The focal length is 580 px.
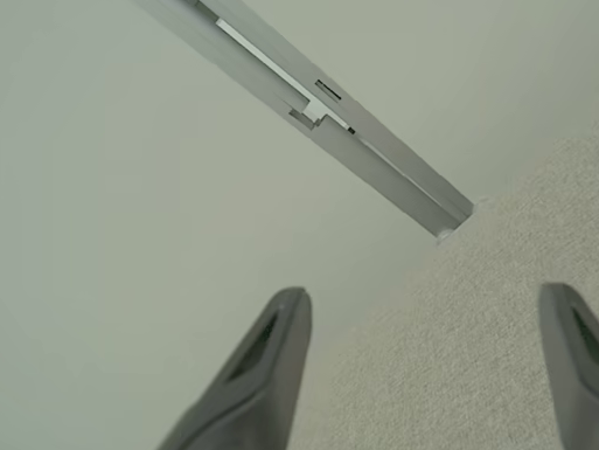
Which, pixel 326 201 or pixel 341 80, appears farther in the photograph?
pixel 326 201

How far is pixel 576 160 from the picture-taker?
36.3 cm

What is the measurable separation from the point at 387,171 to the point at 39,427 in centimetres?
80.7

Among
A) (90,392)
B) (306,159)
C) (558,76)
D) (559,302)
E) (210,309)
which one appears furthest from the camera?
(90,392)

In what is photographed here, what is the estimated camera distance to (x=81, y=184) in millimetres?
845

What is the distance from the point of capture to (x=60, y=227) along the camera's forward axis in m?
0.885

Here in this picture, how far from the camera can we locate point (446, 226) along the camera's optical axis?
775 millimetres

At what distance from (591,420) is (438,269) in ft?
1.202

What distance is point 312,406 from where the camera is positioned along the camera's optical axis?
474 millimetres

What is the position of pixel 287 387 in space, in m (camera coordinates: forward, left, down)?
(0.093, 0.002, 0.026)

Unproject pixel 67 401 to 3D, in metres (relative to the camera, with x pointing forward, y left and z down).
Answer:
(1.067, 0.395, 0.308)

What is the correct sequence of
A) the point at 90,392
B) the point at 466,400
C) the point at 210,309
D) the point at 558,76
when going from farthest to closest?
the point at 90,392
the point at 210,309
the point at 558,76
the point at 466,400

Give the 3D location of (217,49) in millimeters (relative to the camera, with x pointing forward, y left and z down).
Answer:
(721, 91, -206)

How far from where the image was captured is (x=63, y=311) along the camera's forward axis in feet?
3.163

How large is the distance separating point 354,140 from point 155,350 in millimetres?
489

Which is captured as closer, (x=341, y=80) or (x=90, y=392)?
(x=341, y=80)

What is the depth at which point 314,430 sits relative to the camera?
1.431ft

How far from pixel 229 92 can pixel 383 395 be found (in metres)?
0.480

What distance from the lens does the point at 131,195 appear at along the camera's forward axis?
0.841m

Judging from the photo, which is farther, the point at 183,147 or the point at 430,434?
the point at 183,147

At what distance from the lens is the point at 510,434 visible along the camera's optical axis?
25.2 centimetres

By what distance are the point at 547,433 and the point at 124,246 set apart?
0.740 meters

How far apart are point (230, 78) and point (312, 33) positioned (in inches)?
4.65
